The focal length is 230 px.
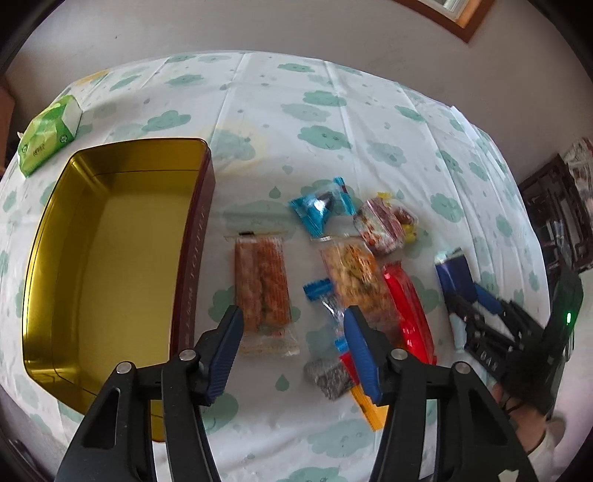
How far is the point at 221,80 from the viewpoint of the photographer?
0.905 feet

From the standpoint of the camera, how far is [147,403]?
0.06 metres

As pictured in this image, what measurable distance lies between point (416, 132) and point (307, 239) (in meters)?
0.30

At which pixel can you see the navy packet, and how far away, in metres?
(454, 272), 0.206 metres

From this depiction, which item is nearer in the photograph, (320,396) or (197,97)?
(320,396)

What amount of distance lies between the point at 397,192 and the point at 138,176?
0.30 metres

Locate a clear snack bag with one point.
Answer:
(352, 271)

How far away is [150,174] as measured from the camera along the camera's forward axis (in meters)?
0.20

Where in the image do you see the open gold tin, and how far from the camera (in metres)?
(122,260), 0.169 metres

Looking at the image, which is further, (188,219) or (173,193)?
(173,193)

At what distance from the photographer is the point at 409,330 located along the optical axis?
0.16 metres

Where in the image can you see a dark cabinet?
(555,215)

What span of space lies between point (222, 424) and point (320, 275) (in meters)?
0.16

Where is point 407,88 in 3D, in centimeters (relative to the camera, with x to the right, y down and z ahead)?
(26.8, -39.1, 39.1)

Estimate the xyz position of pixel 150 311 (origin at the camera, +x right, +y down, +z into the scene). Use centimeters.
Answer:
(-12.3, 5.0, 16.1)

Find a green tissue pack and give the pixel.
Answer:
[50, 137]

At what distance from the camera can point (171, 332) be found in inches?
4.53

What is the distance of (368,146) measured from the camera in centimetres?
26.9

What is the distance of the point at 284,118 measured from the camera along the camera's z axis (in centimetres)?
26.1

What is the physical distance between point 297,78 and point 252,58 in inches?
4.60

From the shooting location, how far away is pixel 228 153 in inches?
8.90

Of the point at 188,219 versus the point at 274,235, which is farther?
the point at 274,235
